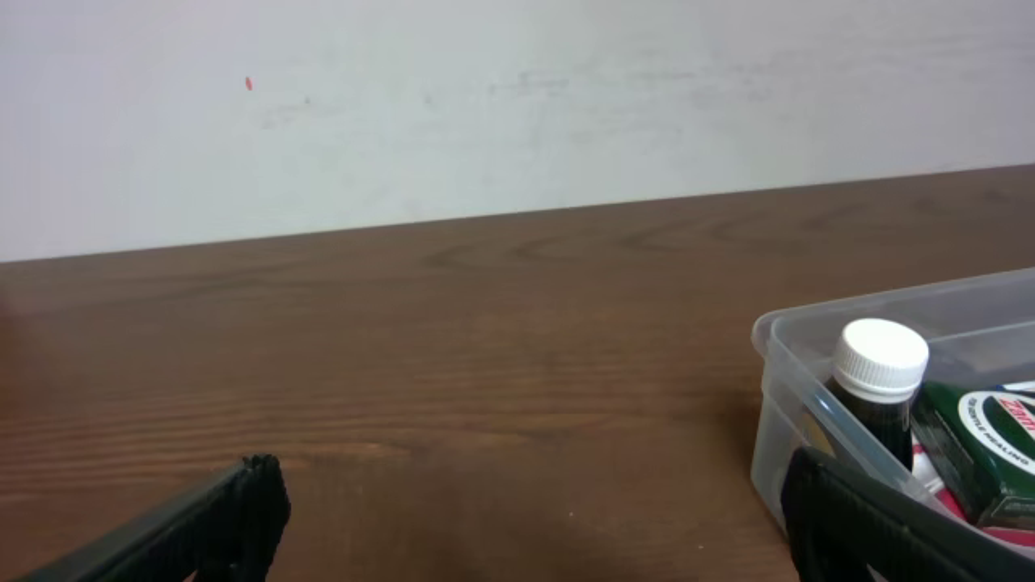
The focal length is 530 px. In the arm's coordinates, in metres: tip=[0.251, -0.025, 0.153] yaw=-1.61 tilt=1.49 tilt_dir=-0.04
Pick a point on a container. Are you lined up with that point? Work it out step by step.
Container: at (972, 314)
Where the gripper would land if lowered vertically: below the image
Gap right in the image: about 0.235 m
Gap up in the image: about 0.163 m
Image right, in the arm's axes = (cos(yaw), sin(yaw)) = (cos(-1.61), sin(-1.61)) = (-0.039, -0.999)
Image up, in the arm's axes = (-sin(yaw), cos(yaw)) = (0.999, -0.039)
Move = gap right * image right + gap up * image up = 0.235 * (-0.039, -0.999) + 0.163 * (0.999, -0.039) = (0.154, -0.241) m
Goal = tip + move = (0.251, -0.025) + (0.154, -0.241) = (0.405, -0.266) m
Distance to move = sqrt(0.154^2 + (-0.241)^2) = 0.286 m
Lined up (within 0.02 m)? 0.286 >= 0.02, so no
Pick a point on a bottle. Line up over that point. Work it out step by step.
Bottle: at (882, 353)
Where the gripper would land if lowered vertically: below the image
Gap right in the image: about 0.137 m
Gap up in the image: about 0.095 m
Image right, in the arm's axes = (cos(yaw), sin(yaw)) = (cos(-1.61), sin(-1.61)) = (-0.039, -0.999)
Image up, in the arm's axes = (-sin(yaw), cos(yaw)) = (0.999, -0.039)
Move = gap right * image right + gap up * image up = 0.137 * (-0.039, -0.999) + 0.095 * (0.999, -0.039) = (0.090, -0.141) m
Goal = tip + move = (0.251, -0.025) + (0.090, -0.141) = (0.341, -0.166) m
Distance to move = sqrt(0.090^2 + (-0.141)^2) = 0.167 m
Lined up before the move (within 0.02 m)? 0.167 >= 0.02, so no
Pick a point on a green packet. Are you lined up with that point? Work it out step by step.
Green packet: at (972, 422)
Where the gripper would land if lowered vertically: below the image
Gap right in the image: about 0.200 m
Gap up in the image: about 0.106 m
Image right, in the arm's axes = (cos(yaw), sin(yaw)) = (cos(-1.61), sin(-1.61)) = (-0.039, -0.999)
Image up, in the arm's axes = (-sin(yaw), cos(yaw)) = (0.999, -0.039)
Move = gap right * image right + gap up * image up = 0.200 * (-0.039, -0.999) + 0.106 * (0.999, -0.039) = (0.098, -0.204) m
Goal = tip + move = (0.251, -0.025) + (0.098, -0.204) = (0.349, -0.229) m
Distance to move = sqrt(0.098^2 + (-0.204)^2) = 0.226 m
Lined up (within 0.02 m)? 0.226 >= 0.02, so no
